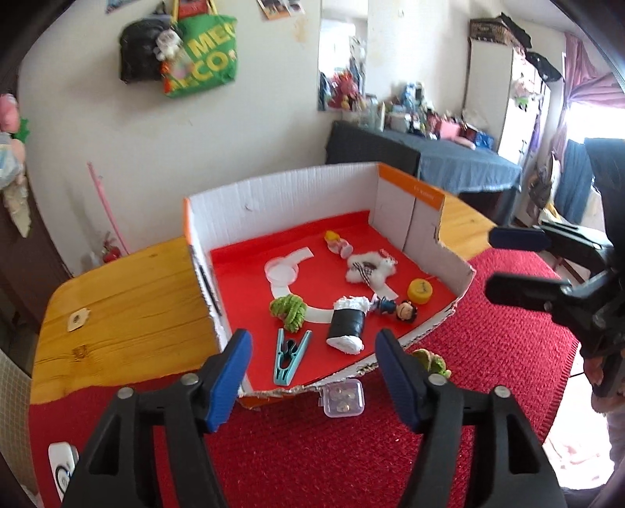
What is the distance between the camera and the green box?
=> I'd need a view that shows the green box, and this one doesn't.
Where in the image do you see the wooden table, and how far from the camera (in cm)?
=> 117,297, 27 cm
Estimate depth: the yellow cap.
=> 26 cm
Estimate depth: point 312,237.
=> 35 cm
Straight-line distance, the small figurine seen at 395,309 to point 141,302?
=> 32 cm
